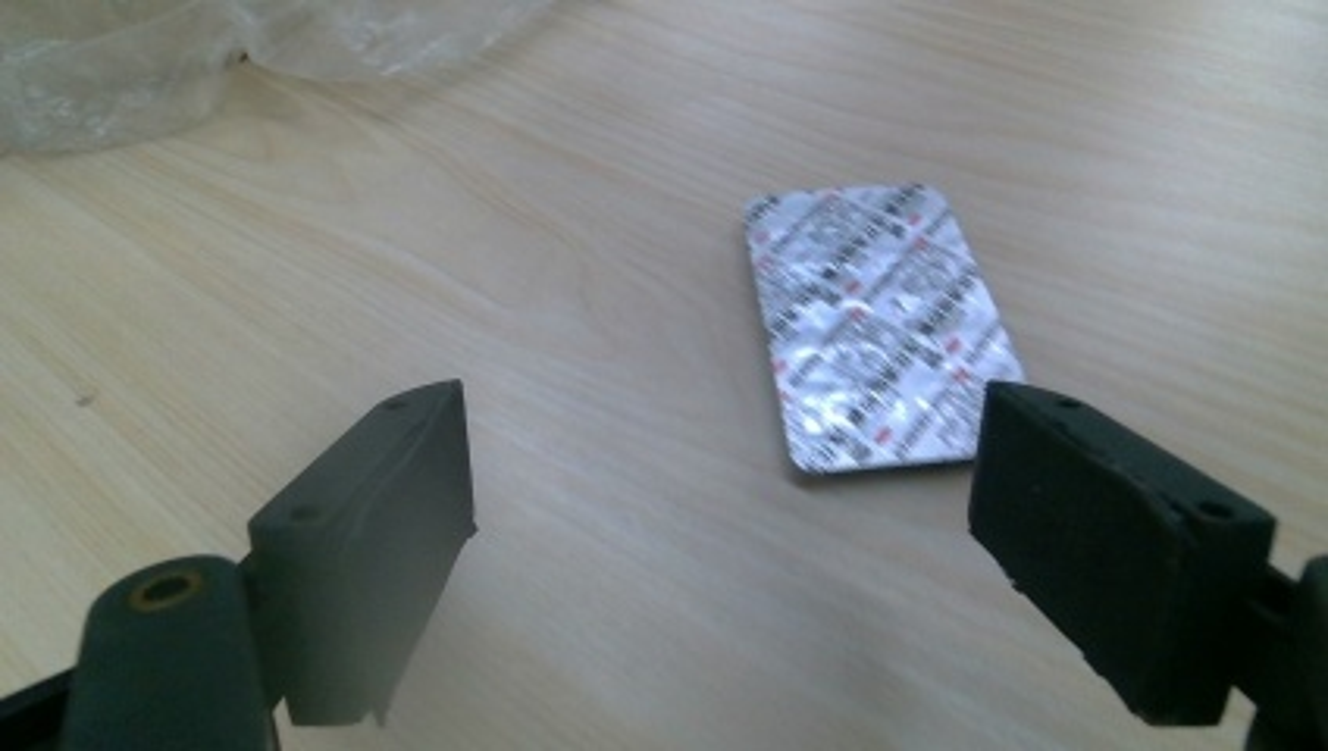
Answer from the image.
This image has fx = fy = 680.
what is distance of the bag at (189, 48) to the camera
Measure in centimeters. It's about 22.9 centimeters away.
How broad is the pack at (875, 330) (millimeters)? It measures about 58 millimeters.
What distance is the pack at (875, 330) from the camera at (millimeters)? Estimated at 165 millimeters.
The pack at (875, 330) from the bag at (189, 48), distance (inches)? Somewhere around 9.6 inches.
